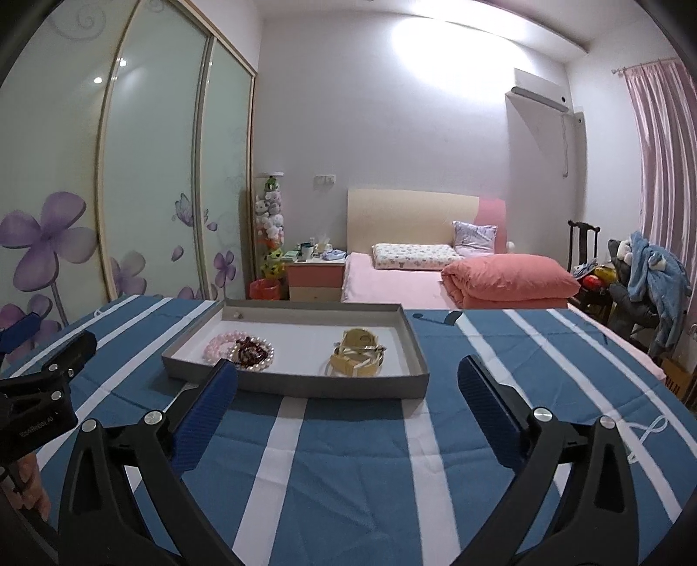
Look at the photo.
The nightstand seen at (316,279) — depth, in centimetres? 209.5 centimetres
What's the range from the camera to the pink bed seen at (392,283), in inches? 63.7 inches
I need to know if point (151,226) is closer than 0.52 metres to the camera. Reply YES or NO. NO
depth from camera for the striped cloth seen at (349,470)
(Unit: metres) 0.186 metres
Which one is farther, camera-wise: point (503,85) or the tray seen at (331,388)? point (503,85)
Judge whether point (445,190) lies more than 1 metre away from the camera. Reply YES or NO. YES
